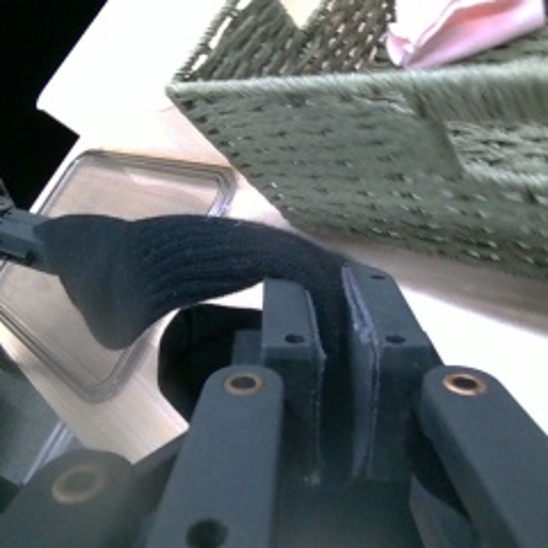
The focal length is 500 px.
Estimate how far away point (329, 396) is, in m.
0.090
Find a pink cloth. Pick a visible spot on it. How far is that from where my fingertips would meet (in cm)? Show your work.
Where the fingertips would meet: pixel (319, 301), depth ≈ 11.2 cm
Pink cloth: pixel (444, 28), depth ≈ 28.3 cm
Ahead = object depth − fingertip depth = 28.3 − 11.2 = 17.1 cm
Right of the fingertips ≈ 8.5 cm
Down from the fingertips ≈ -14.7 cm
Distance = √(ahead² + right² + down²) = √(17.1² + 8.5² + (-14.7)²) = 24.1 cm
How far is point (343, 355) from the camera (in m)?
0.092
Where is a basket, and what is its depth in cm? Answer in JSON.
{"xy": [446, 163], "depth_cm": 17.7}
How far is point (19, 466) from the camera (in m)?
1.442
